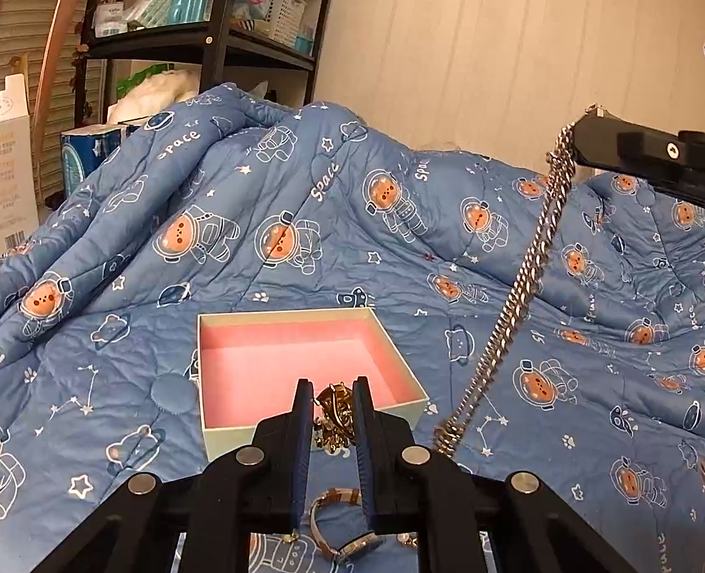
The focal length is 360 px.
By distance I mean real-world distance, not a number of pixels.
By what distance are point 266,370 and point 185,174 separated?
1.002 ft

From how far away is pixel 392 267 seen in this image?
1.916 ft

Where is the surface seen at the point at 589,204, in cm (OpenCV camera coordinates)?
(60.4, -21.0, 74.0)

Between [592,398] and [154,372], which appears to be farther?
[592,398]

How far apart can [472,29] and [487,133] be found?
448mm

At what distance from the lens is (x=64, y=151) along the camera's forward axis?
47.8cm

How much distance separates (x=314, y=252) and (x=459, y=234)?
0.877 feet

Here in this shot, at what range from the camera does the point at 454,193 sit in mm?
629

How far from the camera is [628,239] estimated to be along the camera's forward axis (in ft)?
2.261

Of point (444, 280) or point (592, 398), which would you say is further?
point (444, 280)

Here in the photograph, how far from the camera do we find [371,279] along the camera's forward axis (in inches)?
21.91

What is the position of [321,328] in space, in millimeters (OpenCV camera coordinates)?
(-36, 49, 415)

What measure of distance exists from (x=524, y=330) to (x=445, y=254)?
0.204 meters

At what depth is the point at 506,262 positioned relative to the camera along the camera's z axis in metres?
0.617

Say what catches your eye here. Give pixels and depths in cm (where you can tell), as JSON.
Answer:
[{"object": "long silver chain", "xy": [516, 306]}, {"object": "tall white carton", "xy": [3, 173]}, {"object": "quilt", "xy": [75, 370], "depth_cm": 27.9}, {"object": "strap watch", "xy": [342, 521], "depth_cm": 23.6}]

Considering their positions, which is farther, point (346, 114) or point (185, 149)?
point (346, 114)

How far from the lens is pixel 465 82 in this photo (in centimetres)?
120.1

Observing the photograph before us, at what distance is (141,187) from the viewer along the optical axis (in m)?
0.396
